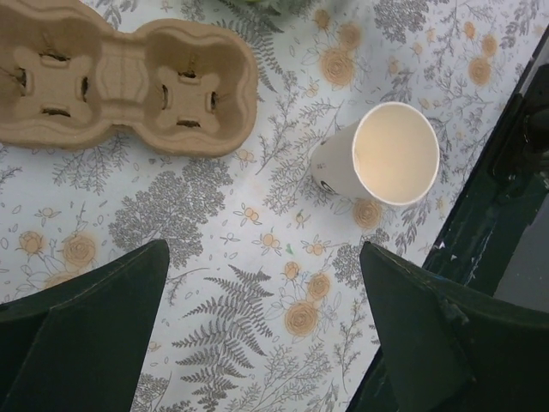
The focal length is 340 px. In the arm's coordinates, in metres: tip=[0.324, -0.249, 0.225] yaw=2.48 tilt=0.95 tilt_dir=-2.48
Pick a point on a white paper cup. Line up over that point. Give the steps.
White paper cup: pixel (383, 158)
Going straight down, the gripper lands at: (202, 231)
Offset right in the image ≈ 0.175 m
Offset up in the image ≈ 0.077 m
Image right, in the arm's axes = (cos(yaw), sin(yaw)) = (cos(2.48), sin(2.48)) = (-0.789, 0.614)
Image up, in the arm's axes = (-sin(yaw), cos(yaw)) = (-0.614, -0.789)
Move = offset right × image right + offset up × image up = 0.175 × (-0.789, 0.614) + 0.077 × (-0.614, -0.789) = (-0.185, 0.047) m
New position = tip + move = (0.324, -0.249) + (-0.185, 0.047) = (0.139, -0.202) m
Distance to move = √((-0.185)² + 0.047²) = 0.191 m
Already lined up (within 0.02 m)? 0.191 ≥ 0.02, so no
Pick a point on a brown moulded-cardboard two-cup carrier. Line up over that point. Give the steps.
Brown moulded-cardboard two-cup carrier: pixel (174, 81)
Going straight down, the gripper lands at: (202, 231)
Offset right in the image ≈ -0.031 m
Offset up in the image ≈ 0.138 m
Image right, in the arm's axes = (cos(yaw), sin(yaw)) = (cos(2.48), sin(2.48)) = (-0.789, 0.614)
Image up, in the arm's axes = (-sin(yaw), cos(yaw)) = (-0.614, -0.789)
Move = offset right × image right + offset up × image up = -0.031 × (-0.789, 0.614) + 0.138 × (-0.614, -0.789) = (-0.060, -0.128) m
New position = tip + move = (0.324, -0.249) + (-0.060, -0.128) = (0.264, -0.377) m
Distance to move = √((-0.060)² + (-0.128)²) = 0.141 m
Already lined up (within 0.02 m)? 0.141 ≥ 0.02, so no
